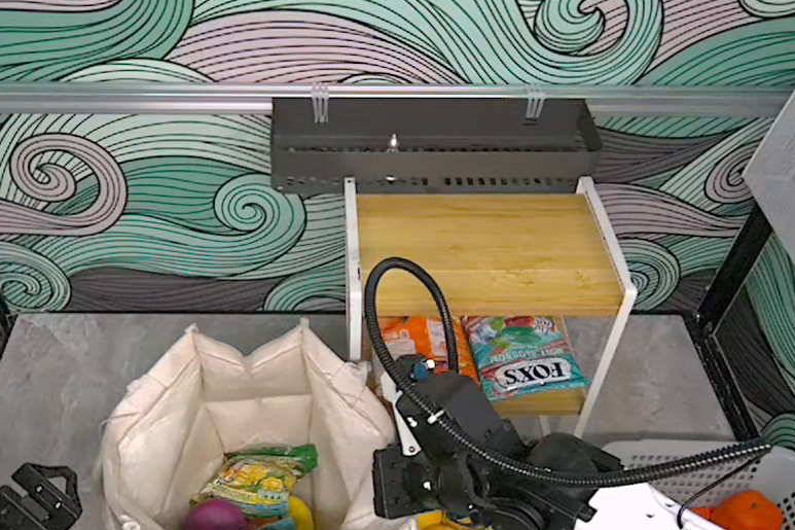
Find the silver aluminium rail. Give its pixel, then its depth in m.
(741, 101), 0.965 m
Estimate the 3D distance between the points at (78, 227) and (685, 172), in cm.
90.9
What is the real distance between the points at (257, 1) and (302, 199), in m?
0.293
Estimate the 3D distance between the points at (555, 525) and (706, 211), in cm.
81.5
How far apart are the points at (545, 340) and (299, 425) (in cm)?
33.4
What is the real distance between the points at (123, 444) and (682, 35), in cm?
83.0
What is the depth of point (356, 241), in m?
0.811
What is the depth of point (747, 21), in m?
0.911
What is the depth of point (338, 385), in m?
0.798
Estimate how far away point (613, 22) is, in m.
0.911
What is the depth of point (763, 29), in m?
0.922
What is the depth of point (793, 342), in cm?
107.2
